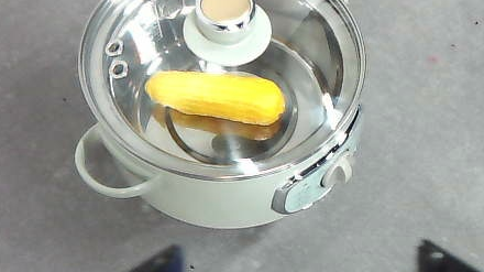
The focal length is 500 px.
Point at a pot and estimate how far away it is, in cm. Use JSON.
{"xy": [221, 196], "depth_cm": 40.0}
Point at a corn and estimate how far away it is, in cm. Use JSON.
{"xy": [215, 97], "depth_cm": 45.0}
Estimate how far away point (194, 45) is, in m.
0.393
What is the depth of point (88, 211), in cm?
49.8
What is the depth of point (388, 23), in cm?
63.3
